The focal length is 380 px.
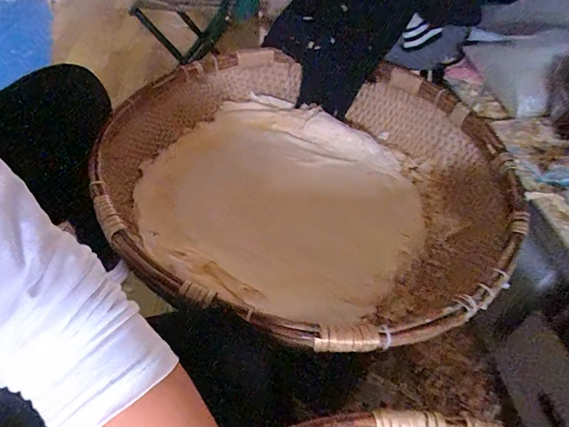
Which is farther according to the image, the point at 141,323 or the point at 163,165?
the point at 163,165

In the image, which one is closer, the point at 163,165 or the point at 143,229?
the point at 143,229

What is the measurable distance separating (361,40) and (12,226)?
833 mm

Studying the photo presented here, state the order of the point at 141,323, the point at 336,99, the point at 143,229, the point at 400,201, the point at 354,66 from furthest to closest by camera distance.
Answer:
the point at 336,99 → the point at 354,66 → the point at 400,201 → the point at 143,229 → the point at 141,323

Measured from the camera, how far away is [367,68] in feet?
2.949

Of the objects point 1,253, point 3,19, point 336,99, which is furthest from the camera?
point 3,19

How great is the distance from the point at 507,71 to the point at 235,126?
0.630m

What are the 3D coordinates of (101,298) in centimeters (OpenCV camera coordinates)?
(-11.8, 5.5, 24.5)

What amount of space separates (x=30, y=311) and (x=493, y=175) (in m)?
0.760

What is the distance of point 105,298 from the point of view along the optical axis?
24.7 cm

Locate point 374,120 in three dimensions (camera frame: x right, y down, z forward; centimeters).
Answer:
(24.3, -25.0, 102.4)

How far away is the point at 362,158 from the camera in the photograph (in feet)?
2.817

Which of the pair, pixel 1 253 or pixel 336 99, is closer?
pixel 1 253

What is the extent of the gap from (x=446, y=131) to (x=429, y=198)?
0.529ft

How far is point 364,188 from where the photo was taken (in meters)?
0.849

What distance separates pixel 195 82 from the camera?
2.987ft

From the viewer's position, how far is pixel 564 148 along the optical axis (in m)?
0.673

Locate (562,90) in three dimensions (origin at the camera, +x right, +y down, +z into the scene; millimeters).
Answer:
(505, -224, 688)

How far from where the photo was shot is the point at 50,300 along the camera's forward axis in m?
0.216

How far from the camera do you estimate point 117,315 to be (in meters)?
0.249

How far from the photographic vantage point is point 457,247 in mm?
701

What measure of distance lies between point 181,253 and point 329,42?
70.3cm

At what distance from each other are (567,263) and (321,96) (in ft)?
2.387
